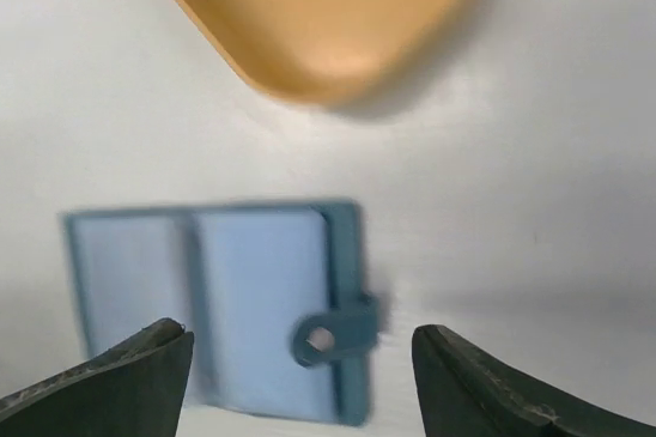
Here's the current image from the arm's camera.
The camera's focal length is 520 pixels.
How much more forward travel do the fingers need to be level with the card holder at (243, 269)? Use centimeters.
6.9 cm

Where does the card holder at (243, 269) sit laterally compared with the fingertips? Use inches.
left by 1.1 in

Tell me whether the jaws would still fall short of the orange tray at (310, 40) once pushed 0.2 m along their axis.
no

